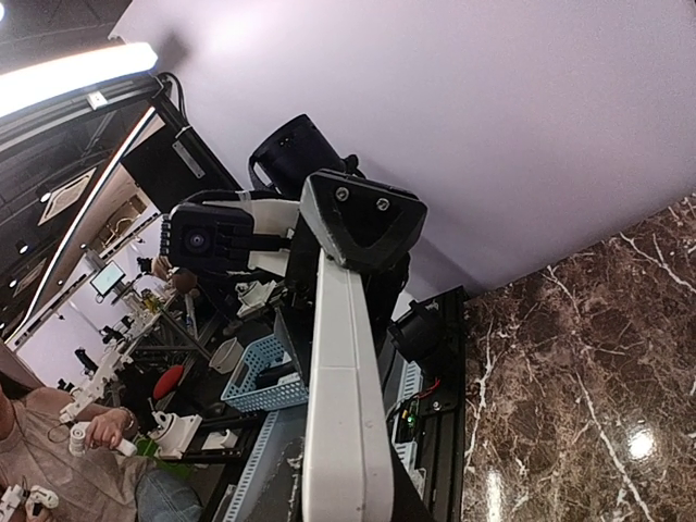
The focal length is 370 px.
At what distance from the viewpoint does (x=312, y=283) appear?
221 mm

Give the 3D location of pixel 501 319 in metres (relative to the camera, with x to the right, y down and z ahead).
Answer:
(0.298, 0.104, 0.627)

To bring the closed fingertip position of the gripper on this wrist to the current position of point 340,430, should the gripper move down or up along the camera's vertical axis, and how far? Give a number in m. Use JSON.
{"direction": "up", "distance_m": 0.020}

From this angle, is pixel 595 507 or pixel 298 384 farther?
pixel 298 384

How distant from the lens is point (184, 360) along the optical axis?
132.53 inches

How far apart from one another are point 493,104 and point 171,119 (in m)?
0.629

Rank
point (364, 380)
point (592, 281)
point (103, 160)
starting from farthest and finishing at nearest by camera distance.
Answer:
point (103, 160), point (592, 281), point (364, 380)

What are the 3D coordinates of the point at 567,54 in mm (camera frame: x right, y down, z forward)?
(388, -350, 481)

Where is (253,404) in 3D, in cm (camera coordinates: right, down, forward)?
(-20.4, 34.6, 84.8)

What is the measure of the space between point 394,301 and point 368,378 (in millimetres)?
143

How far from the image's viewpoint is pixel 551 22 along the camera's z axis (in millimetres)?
459

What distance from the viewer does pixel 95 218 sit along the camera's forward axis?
4.353m

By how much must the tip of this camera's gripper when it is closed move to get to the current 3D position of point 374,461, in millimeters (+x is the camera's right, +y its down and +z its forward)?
(6, -17, -35)

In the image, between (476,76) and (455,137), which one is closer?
(476,76)

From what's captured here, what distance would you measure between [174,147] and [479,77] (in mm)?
706

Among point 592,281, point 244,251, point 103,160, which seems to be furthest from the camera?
point 103,160

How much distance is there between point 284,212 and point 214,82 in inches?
22.28

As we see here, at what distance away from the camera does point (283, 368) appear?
0.909 m

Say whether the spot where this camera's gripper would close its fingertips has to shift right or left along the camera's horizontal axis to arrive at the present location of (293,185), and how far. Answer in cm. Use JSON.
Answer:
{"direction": "left", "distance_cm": 3.4}

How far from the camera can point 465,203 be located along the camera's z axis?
674 mm

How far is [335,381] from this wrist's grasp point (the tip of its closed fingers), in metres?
0.030

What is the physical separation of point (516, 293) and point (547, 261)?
11.9 centimetres

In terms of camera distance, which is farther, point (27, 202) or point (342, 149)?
point (27, 202)

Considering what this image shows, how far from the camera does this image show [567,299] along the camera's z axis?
55.0 centimetres

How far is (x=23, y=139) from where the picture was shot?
14.60 inches

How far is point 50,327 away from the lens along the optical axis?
3.231 meters

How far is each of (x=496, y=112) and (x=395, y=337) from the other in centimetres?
41.8
